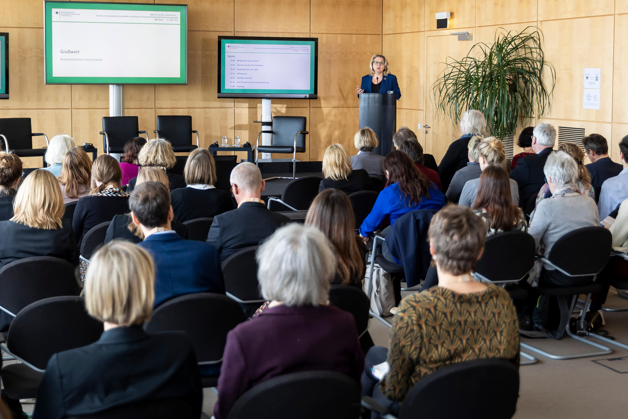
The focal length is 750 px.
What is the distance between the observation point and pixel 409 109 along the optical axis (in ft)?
39.7

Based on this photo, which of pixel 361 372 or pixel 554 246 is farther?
pixel 554 246

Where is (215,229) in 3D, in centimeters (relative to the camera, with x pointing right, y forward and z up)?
(-52, 392, -10)

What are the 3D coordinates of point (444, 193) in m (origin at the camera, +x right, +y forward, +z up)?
(1.32, 7.57, 0.17)

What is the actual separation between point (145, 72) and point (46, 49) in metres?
1.45

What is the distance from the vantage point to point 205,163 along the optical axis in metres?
4.96

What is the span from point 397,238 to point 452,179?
1.73m

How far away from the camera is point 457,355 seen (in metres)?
2.34

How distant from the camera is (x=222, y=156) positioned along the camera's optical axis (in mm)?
11640

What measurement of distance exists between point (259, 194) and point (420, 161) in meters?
2.34

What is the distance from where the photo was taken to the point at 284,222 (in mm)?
4121

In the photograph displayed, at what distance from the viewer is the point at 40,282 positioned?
3.26 m

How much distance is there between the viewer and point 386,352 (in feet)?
9.42

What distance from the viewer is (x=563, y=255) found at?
14.3 ft

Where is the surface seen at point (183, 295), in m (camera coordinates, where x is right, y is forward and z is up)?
(-0.52, 2.96, -0.34)

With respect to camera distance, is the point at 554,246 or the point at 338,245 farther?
the point at 554,246

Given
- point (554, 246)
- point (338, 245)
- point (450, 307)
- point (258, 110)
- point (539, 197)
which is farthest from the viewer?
point (258, 110)

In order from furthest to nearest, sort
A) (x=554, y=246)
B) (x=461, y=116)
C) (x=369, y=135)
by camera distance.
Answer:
(x=461, y=116), (x=369, y=135), (x=554, y=246)

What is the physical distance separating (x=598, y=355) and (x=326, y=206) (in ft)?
7.14

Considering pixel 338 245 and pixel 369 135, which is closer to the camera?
pixel 338 245

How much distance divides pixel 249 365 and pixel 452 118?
9080 mm

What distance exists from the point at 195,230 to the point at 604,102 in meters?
5.55

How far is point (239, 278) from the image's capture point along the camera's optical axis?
3702 mm
